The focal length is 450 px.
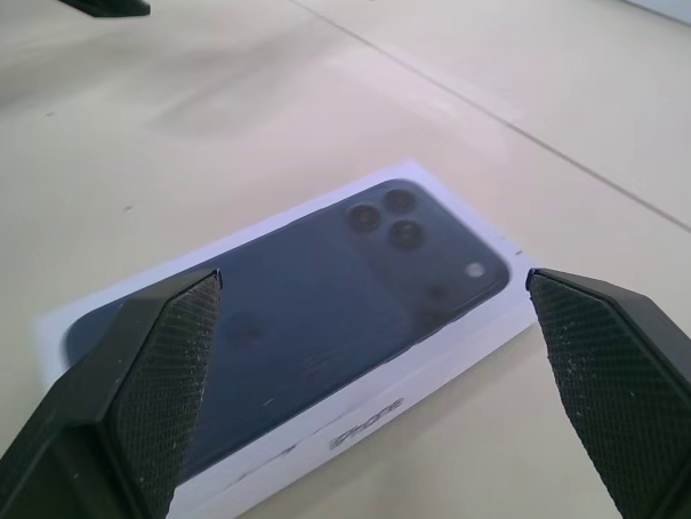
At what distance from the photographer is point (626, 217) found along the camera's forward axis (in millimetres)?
231

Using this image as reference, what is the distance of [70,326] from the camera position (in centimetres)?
15.7

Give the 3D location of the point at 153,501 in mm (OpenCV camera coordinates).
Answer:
(-29, 36, 66)

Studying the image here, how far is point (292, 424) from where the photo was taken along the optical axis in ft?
0.43

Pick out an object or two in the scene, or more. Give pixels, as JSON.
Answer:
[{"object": "lid", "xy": [308, 301]}]

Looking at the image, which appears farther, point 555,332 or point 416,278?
point 416,278

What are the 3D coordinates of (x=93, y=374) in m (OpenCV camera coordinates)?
(-0.035, 0.016, 0.061)

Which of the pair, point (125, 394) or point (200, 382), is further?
point (200, 382)

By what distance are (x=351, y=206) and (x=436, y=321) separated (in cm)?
6.3

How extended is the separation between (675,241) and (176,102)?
0.969 ft

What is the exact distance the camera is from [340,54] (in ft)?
1.10

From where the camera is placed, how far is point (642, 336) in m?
0.07

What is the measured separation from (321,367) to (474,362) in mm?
54

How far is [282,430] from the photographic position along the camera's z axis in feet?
0.43

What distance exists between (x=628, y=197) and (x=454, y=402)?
169 mm

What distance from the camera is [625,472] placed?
0.231ft

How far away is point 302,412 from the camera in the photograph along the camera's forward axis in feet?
0.44

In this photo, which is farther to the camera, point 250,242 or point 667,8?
point 667,8
